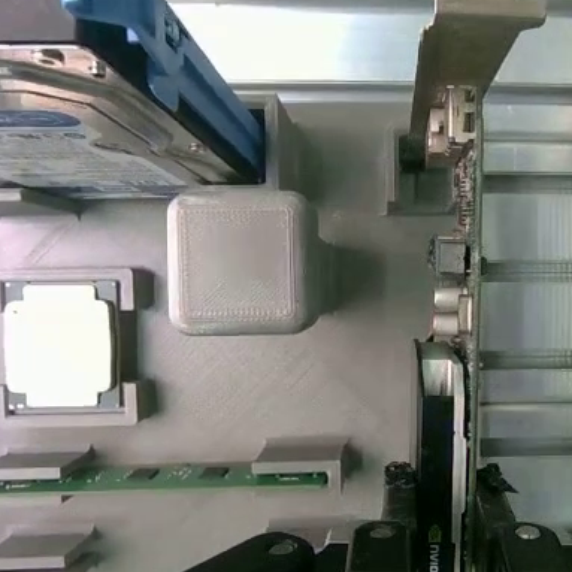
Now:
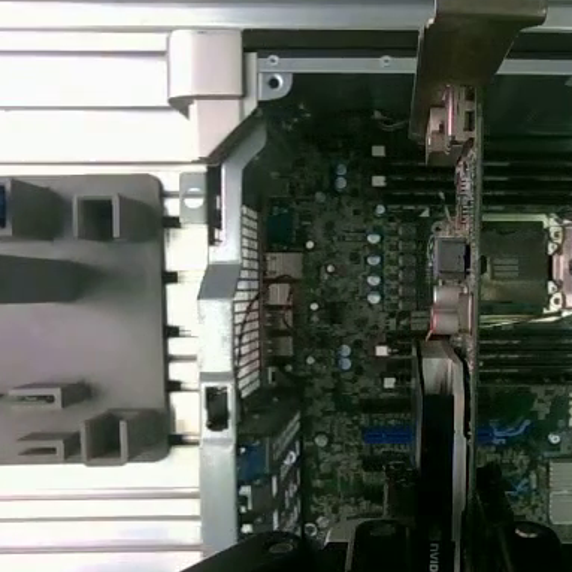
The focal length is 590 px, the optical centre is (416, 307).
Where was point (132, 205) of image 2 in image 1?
hidden
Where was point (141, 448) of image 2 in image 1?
hidden
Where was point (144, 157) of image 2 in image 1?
hidden
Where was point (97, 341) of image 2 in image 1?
[373, 376]
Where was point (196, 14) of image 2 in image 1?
out of view
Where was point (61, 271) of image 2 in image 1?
[329, 261]
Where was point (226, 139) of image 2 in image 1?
out of view
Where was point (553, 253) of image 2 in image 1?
out of view
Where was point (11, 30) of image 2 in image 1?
out of view
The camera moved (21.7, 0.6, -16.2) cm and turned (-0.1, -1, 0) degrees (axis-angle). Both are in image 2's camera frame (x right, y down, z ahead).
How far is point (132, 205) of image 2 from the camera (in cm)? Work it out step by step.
Match in image 1: hidden, so can't triangulate
Estimated depth ≈ 39.9 cm
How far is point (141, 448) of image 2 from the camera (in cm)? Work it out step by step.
Match in image 1: hidden, so can't triangulate
Estimated depth ≈ 40.6 cm
